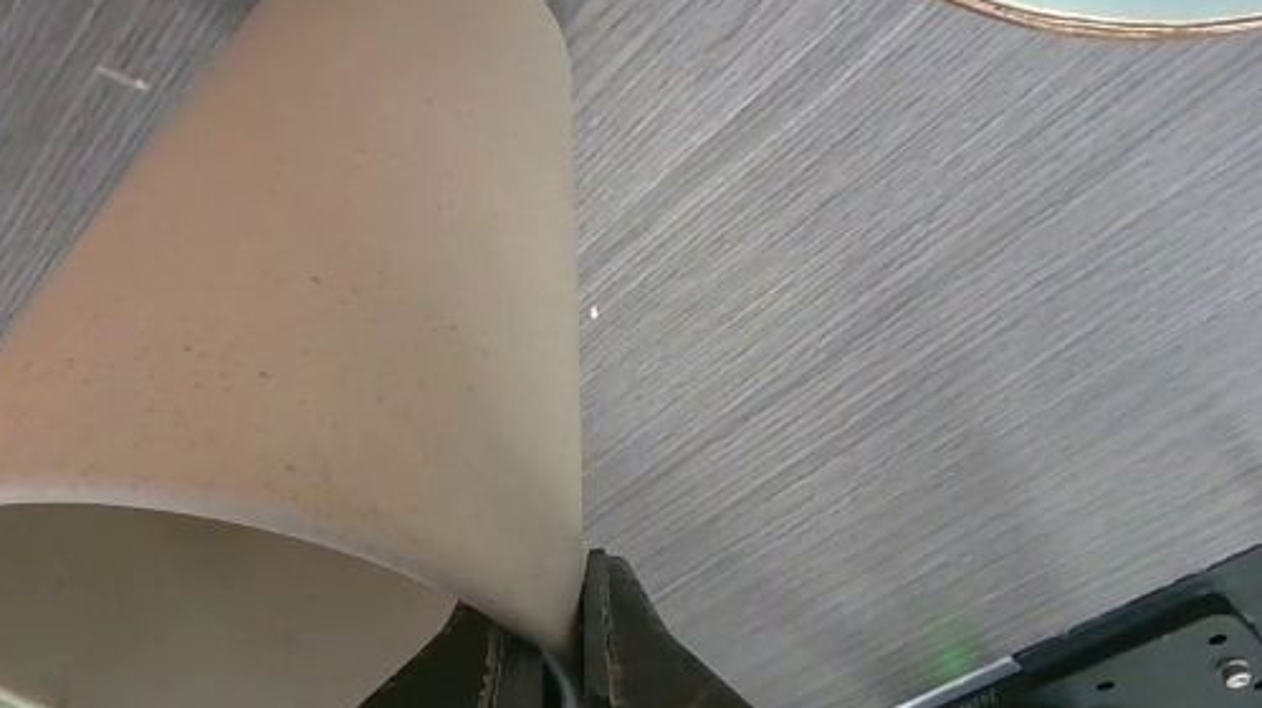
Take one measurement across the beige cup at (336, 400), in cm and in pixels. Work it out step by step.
Real size ~ 7.4 cm
Edge pixels: (96, 220), (578, 581)
Size in the image = sqrt((578 - 96)**2 + (581 - 220)**2) = 602 px
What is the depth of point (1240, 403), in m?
0.28
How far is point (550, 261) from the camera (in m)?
0.14
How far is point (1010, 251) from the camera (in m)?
0.24
